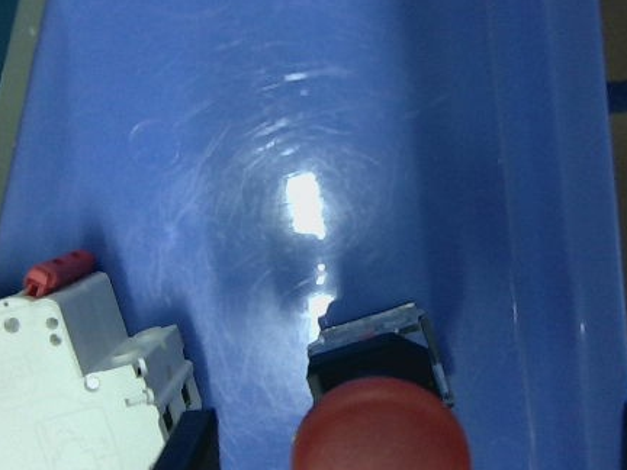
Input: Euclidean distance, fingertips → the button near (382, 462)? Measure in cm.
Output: 2.0 cm
